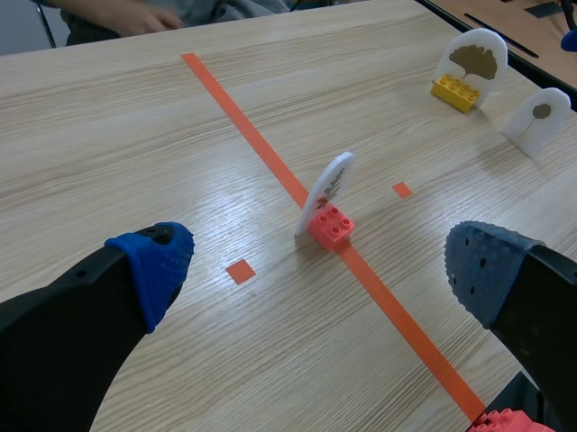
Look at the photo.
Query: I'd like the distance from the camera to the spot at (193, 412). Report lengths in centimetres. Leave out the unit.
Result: 25.2
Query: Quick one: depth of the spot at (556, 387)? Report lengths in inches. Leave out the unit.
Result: 3.1
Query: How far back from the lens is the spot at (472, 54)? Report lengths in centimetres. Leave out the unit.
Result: 51.0
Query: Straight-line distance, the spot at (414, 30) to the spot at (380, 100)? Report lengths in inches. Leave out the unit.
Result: 10.1
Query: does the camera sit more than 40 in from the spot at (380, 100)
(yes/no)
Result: No.
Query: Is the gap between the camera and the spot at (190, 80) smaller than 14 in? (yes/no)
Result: No.
